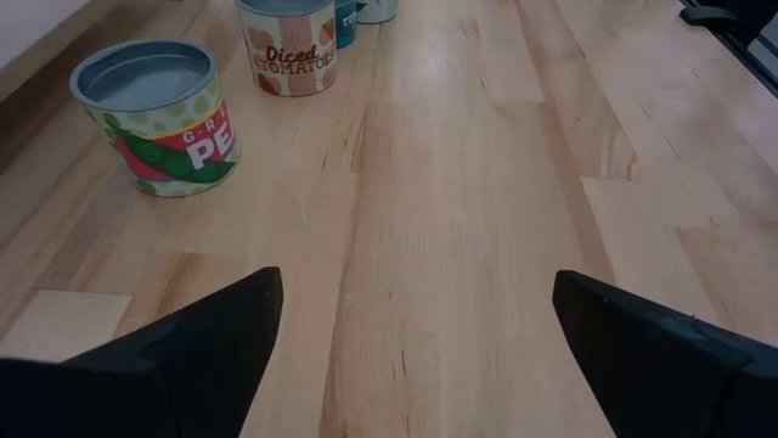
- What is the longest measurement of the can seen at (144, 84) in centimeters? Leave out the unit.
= 8.4
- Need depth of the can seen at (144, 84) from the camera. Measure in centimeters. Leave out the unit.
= 19.9
